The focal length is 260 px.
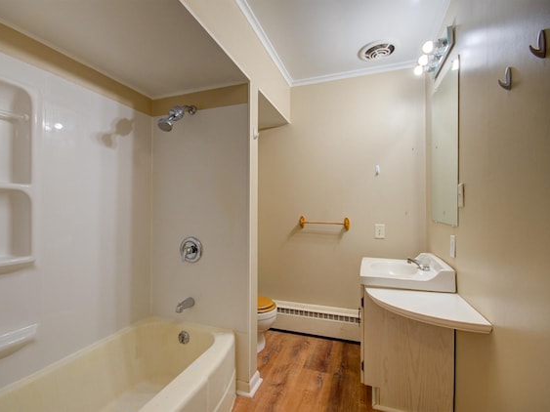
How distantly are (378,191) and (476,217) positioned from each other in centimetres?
112

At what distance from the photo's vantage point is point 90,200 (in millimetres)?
1465

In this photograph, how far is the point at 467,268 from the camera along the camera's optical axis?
1.38 metres

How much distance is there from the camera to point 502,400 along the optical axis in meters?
1.02

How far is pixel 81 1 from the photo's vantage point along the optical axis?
39.7 inches

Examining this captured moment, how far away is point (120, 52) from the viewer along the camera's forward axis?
136 centimetres

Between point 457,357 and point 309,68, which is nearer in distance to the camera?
point 457,357

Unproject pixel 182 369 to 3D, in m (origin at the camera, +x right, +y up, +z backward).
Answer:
(-0.62, -1.09, -1.67)

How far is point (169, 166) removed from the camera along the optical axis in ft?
6.06

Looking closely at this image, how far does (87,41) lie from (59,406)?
72.2 inches

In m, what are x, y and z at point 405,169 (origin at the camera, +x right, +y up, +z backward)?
(1.14, 0.32, -2.30)

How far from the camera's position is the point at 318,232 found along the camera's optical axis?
8.32 ft

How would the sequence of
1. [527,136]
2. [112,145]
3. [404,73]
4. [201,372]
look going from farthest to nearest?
[404,73] → [112,145] → [201,372] → [527,136]

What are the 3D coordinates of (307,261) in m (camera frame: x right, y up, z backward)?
(0.31, -0.55, -2.57)

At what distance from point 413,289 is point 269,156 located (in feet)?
5.80

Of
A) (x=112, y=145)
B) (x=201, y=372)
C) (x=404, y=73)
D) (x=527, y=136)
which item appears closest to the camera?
(x=527, y=136)

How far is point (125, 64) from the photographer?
1.47 m

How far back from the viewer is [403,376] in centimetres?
152

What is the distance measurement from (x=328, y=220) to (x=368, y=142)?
809 mm

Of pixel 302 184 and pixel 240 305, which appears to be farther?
pixel 302 184

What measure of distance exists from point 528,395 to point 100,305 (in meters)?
1.99

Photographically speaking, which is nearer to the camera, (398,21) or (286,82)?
(398,21)

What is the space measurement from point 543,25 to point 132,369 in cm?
247
